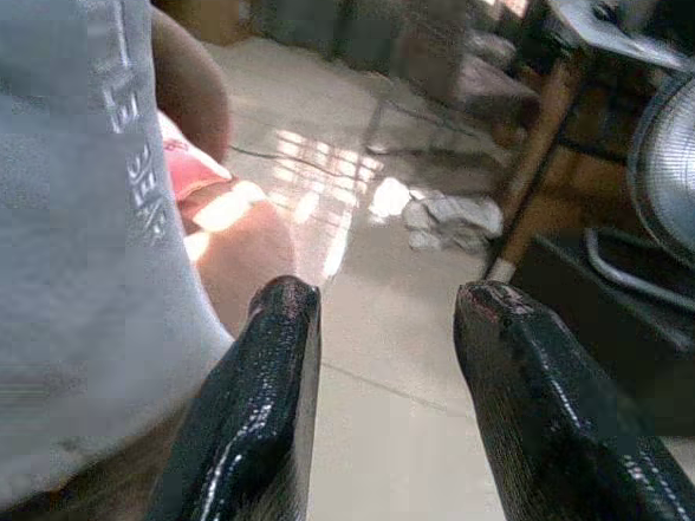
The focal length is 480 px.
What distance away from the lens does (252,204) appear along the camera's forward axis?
2.575 ft

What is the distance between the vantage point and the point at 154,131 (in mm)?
211

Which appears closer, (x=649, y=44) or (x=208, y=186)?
(x=208, y=186)

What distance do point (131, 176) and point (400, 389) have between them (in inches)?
33.50

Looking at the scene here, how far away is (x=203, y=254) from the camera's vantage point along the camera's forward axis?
2.091 ft

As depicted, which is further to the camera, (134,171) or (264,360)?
(134,171)

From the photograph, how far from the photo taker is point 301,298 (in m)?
0.085

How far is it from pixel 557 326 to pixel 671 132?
0.976 meters

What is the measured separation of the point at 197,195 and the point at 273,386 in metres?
0.711

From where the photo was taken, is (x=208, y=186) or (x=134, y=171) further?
(x=208, y=186)

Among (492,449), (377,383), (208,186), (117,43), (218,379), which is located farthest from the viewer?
(377,383)

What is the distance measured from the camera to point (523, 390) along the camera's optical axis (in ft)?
0.218

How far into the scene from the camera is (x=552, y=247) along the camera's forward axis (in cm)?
97.7

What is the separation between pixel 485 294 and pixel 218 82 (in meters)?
0.824

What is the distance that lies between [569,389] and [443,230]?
53.56 inches

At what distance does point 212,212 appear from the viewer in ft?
2.328

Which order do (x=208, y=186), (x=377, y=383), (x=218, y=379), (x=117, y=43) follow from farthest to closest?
(x=377, y=383) > (x=208, y=186) > (x=117, y=43) > (x=218, y=379)

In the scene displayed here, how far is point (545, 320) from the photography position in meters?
0.074

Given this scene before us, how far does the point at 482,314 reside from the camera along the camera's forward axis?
8.5 cm

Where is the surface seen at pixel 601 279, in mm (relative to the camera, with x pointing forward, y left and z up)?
(914, -488, -37)

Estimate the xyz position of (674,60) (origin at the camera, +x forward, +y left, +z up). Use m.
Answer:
(0.938, -0.645, 0.394)

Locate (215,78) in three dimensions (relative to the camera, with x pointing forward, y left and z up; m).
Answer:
(0.811, 0.222, 0.307)

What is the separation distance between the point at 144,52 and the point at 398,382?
34.79 inches
